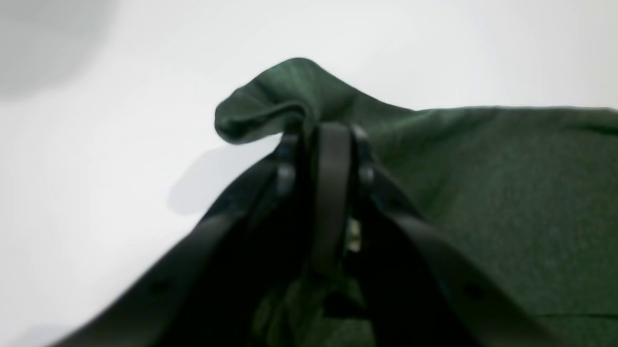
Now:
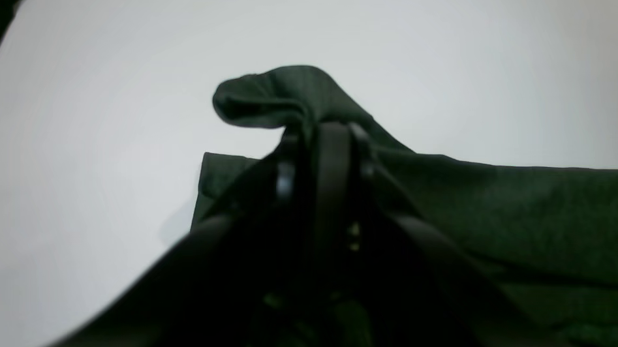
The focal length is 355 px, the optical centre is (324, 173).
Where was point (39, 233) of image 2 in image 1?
out of view
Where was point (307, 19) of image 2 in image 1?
hidden
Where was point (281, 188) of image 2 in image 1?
on the gripper
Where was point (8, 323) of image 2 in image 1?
out of view
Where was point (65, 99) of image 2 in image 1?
out of view
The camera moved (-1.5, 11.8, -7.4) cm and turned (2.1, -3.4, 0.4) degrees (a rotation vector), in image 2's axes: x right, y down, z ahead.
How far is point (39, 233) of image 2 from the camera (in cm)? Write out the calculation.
Same point in image 1: out of view, so can't triangulate
Depth: about 16.6 cm
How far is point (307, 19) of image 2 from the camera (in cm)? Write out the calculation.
Same point in image 1: hidden, so can't triangulate
Depth: about 23.6 cm
